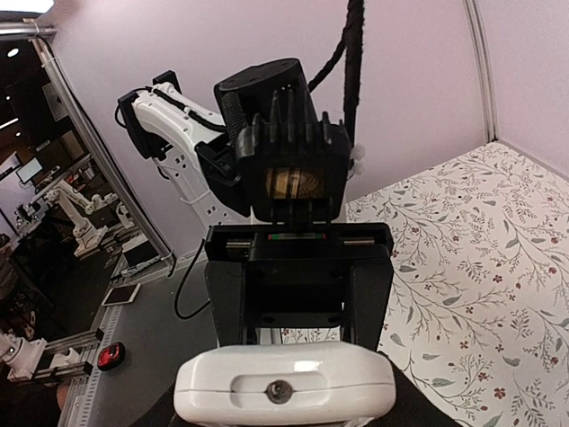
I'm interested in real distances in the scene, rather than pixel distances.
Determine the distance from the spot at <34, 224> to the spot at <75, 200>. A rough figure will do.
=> 2.52 meters.
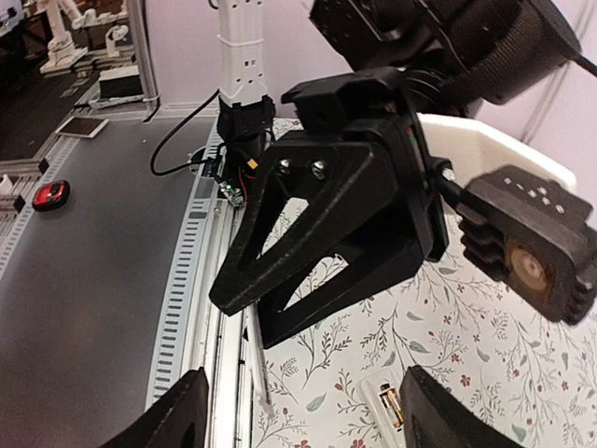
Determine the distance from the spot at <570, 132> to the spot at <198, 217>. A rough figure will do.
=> 0.89 meters.
